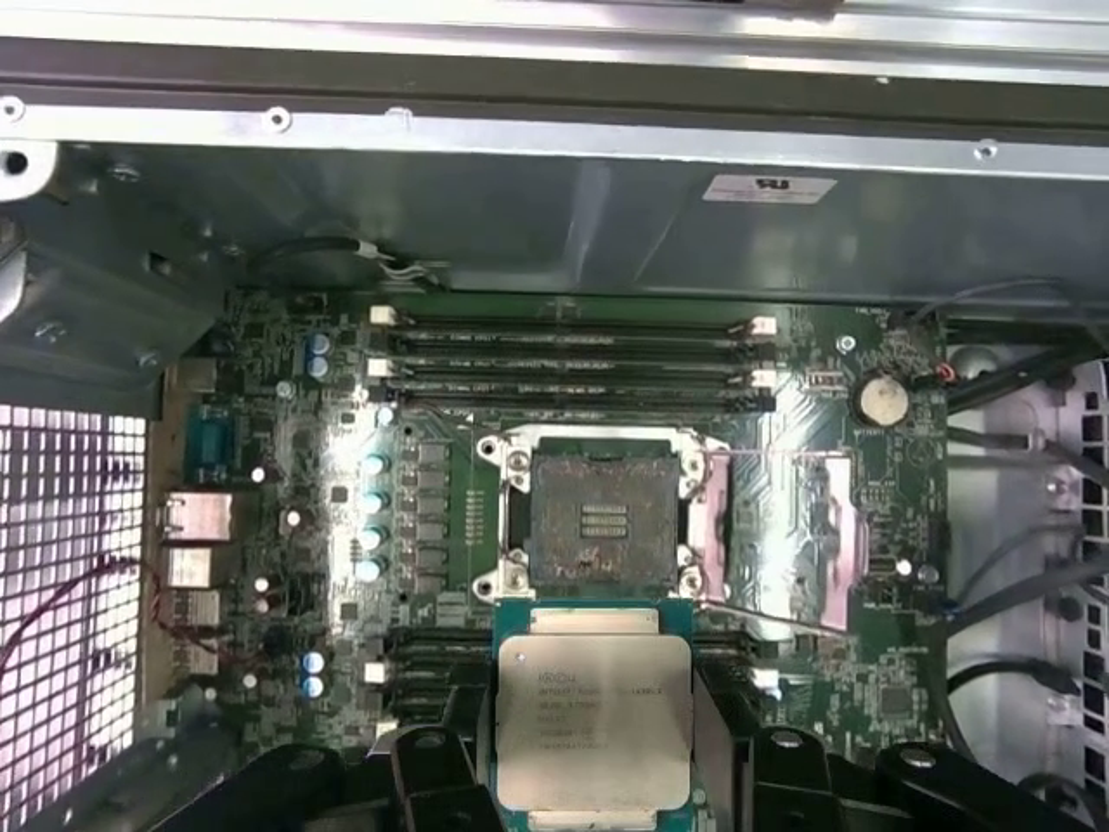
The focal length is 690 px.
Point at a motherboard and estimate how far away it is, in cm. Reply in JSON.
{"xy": [428, 460], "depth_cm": 27.3}
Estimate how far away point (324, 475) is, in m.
0.277
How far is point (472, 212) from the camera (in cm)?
19.7
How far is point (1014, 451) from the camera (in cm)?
30.1
